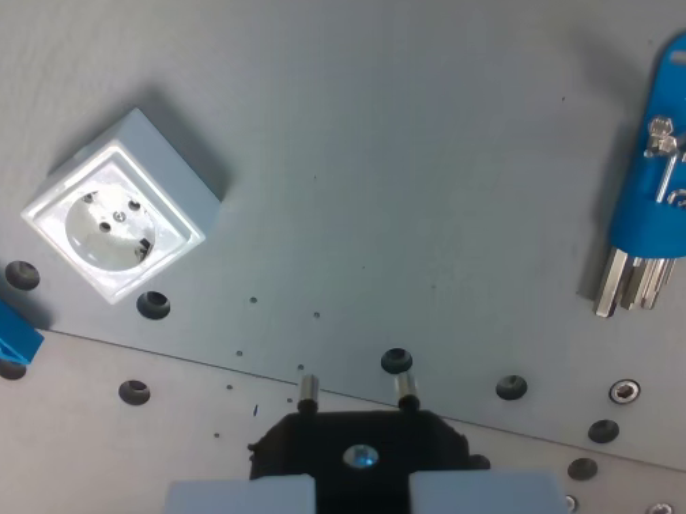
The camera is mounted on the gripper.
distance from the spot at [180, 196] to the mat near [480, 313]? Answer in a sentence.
I can't spot any mat.
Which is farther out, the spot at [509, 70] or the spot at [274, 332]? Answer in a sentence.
Checking the spot at [509, 70] against the spot at [274, 332], the farther from the camera turns out to be the spot at [274, 332].
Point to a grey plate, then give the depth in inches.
[421, 117], 16.1 in
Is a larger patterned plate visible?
No.
